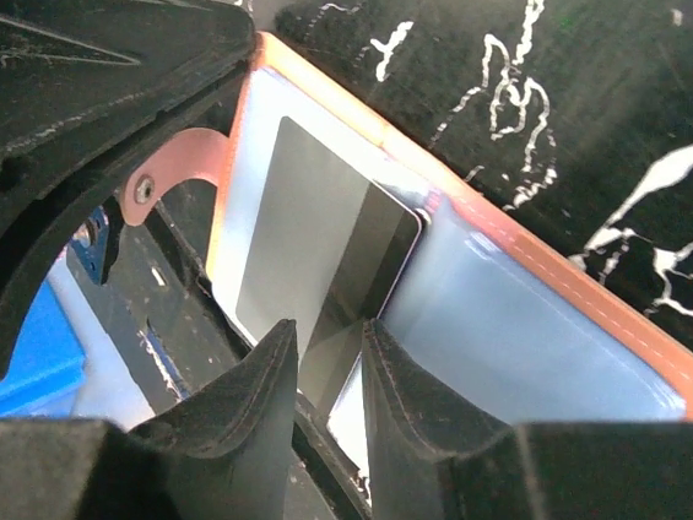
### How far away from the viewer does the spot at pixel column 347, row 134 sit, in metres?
From where the picture was taken, the spot at pixel column 347, row 134 is about 0.139 metres away.

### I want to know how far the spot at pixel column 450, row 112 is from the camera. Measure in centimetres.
The spot at pixel column 450, row 112 appears at a camera distance of 12.5 centimetres.

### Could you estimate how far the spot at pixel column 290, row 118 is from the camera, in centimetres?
The estimated depth of the spot at pixel column 290, row 118 from the camera is 15.2 centimetres.

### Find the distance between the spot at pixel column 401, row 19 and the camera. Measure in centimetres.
In camera coordinates, the spot at pixel column 401, row 19 has a depth of 12.6 centimetres.

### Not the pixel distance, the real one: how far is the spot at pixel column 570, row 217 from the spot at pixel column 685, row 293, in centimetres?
Taking depth into account, the spot at pixel column 570, row 217 and the spot at pixel column 685, row 293 are 2.5 centimetres apart.

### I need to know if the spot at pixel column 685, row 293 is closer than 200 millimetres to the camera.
Yes.

